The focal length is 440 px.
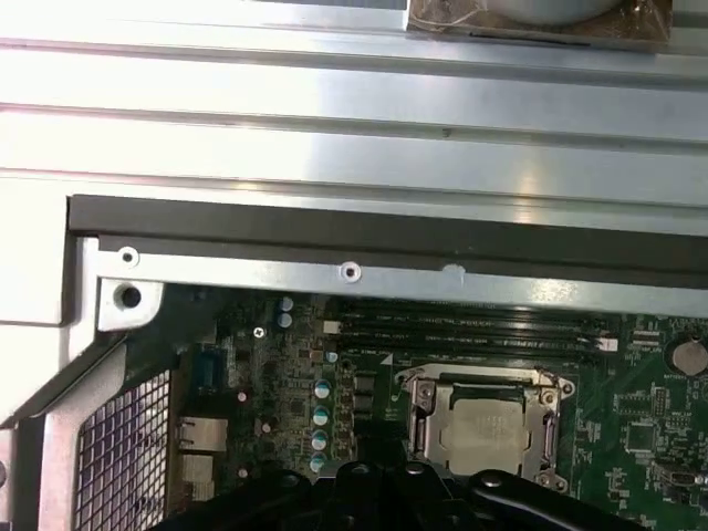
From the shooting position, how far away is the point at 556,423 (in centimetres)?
24.6

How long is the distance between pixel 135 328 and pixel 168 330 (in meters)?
0.051

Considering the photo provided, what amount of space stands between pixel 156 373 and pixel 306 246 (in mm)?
133

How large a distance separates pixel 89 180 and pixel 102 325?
20.8cm

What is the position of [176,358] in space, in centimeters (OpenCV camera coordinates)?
(-8.7, 4.3, 21.5)

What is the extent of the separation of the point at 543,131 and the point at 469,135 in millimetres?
47

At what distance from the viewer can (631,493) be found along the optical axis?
0.252m

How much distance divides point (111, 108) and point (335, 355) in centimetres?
20.5

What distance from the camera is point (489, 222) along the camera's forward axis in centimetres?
9.7

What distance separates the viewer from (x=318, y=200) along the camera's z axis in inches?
10.82

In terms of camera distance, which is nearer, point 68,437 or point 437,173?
point 68,437

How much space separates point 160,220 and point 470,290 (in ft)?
0.234

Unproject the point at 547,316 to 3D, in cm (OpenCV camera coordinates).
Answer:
(11.0, 2.6, 24.7)

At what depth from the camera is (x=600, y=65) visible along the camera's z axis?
0.272 metres

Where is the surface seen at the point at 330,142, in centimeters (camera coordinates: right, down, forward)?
(-1.5, -8.0, 27.3)

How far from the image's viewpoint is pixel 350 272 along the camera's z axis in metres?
0.099

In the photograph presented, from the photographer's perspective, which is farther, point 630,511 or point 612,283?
point 630,511

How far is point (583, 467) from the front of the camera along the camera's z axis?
0.251 meters

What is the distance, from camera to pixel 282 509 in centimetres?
10.2

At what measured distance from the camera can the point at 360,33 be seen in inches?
10.73

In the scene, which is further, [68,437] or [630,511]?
[630,511]
